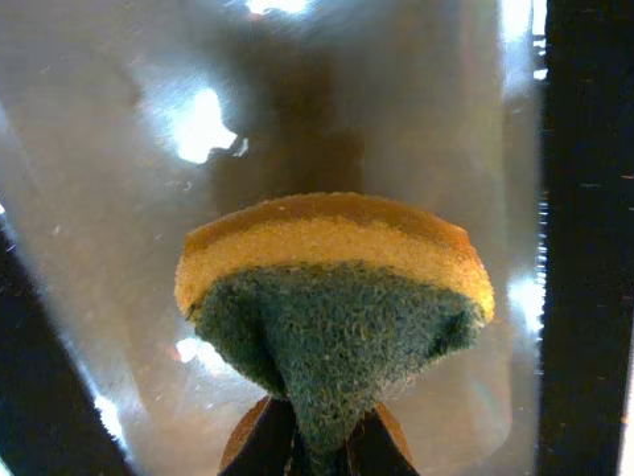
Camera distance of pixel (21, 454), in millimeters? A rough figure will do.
131 mm.

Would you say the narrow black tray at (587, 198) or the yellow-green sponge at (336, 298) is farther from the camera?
The narrow black tray.

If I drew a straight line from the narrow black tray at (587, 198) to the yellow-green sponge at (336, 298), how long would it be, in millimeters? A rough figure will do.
93 mm.

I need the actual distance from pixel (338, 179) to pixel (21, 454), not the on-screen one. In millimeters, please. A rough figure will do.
130 mm.

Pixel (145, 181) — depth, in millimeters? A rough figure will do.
131 mm.

